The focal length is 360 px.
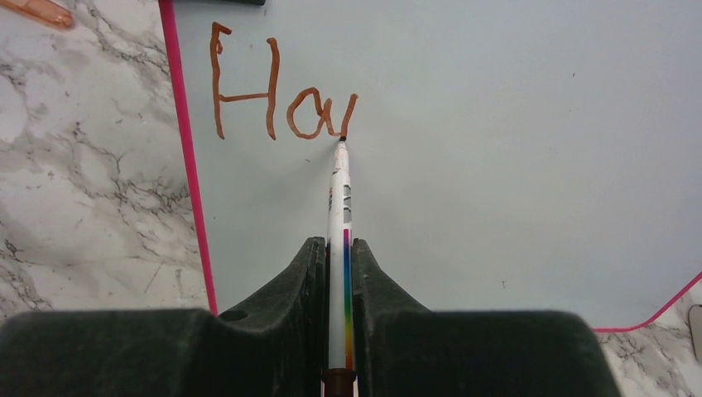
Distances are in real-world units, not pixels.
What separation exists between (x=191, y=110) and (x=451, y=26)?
135mm

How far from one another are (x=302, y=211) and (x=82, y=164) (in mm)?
247

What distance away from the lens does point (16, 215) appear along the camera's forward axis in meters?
0.31

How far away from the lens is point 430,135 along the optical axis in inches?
8.03

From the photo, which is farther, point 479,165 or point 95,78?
point 95,78

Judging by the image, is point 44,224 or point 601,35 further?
point 44,224

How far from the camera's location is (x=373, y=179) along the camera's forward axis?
220 millimetres

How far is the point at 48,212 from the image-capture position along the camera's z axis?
1.038 ft

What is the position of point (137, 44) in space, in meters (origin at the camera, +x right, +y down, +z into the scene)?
(-0.226, -0.164, 0.372)

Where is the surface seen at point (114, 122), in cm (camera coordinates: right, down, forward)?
(-23.3, -7.6, 34.7)

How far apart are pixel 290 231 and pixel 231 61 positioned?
112 mm

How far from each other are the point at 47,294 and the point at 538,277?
412mm

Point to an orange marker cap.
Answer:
(36,10)

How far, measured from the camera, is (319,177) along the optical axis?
215 mm

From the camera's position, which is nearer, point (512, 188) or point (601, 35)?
point (601, 35)

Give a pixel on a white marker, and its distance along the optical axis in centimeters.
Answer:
(339, 206), 15.7 centimeters

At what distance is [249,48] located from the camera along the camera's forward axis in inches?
6.58

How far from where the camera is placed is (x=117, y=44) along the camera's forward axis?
0.37 metres

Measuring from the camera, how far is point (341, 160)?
0.599ft
